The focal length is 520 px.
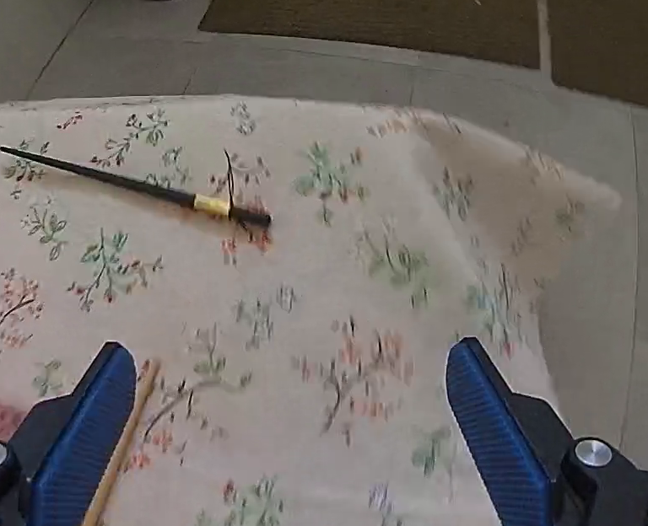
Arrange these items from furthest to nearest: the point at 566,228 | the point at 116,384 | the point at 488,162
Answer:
the point at 566,228 > the point at 488,162 > the point at 116,384

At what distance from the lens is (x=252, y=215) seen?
25.8cm

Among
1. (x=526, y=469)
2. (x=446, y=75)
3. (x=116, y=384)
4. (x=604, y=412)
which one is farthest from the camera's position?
(x=446, y=75)

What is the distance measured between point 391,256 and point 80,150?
0.639 ft

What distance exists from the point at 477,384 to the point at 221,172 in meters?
0.202

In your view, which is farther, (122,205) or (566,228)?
(566,228)

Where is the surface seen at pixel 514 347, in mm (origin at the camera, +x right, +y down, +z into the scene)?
(89, 41, 230)

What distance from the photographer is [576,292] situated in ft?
1.635

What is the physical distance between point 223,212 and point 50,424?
0.187 metres

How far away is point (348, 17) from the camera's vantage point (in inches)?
26.54

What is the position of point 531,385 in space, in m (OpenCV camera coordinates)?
(0.097, 0.059, 0.226)

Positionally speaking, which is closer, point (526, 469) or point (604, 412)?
point (526, 469)

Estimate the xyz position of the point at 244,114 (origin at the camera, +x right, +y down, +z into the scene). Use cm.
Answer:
(-4.4, -8.2, 27.7)

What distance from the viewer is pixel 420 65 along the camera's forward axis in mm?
627

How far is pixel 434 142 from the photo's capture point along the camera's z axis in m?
0.275

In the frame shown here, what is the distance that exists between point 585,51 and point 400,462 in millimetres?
636

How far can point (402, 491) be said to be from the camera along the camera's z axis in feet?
0.703

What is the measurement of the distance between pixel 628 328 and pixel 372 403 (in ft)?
1.261

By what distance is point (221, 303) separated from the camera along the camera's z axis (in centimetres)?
25.0

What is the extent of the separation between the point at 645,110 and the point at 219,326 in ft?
2.031

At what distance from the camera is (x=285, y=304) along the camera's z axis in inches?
9.75

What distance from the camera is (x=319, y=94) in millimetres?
627

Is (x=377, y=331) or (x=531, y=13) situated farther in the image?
(x=531, y=13)
